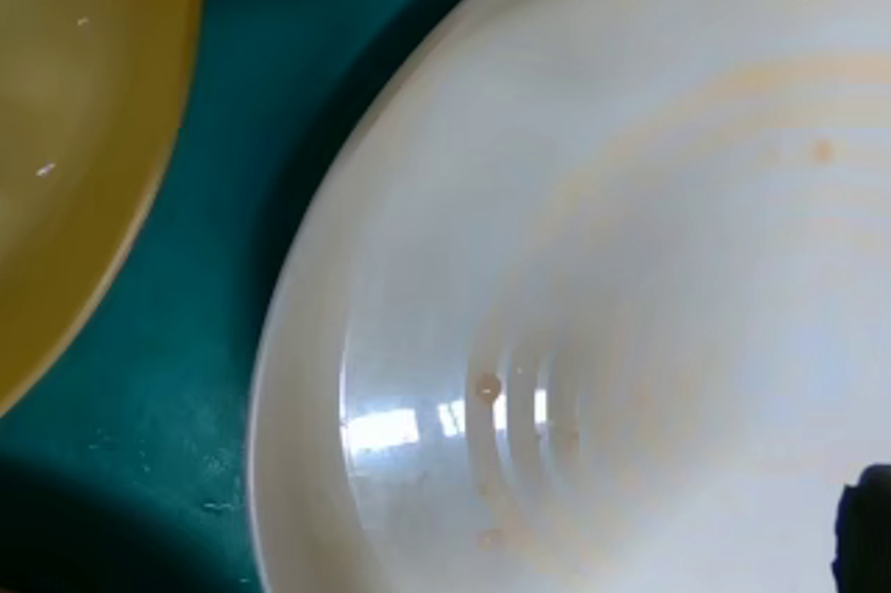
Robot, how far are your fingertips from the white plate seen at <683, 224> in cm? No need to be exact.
Approximately 8 centimeters.
